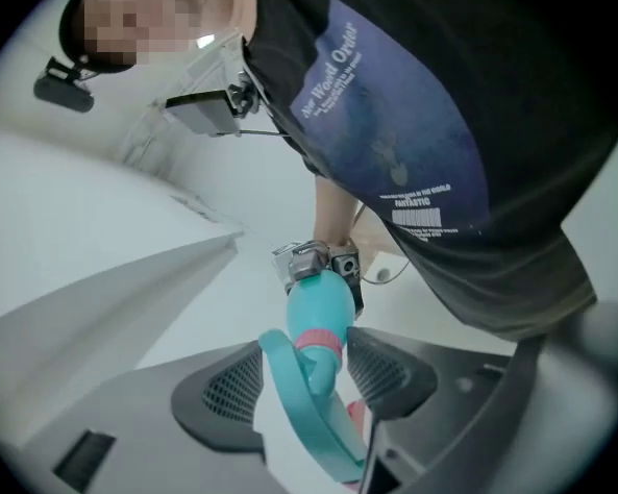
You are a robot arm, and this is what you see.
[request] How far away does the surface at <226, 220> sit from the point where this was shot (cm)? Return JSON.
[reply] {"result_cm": 193}
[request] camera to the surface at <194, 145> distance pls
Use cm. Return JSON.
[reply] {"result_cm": 180}
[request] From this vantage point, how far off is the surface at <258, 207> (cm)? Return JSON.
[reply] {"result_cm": 218}
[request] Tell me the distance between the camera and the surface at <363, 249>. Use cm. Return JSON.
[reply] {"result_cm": 204}
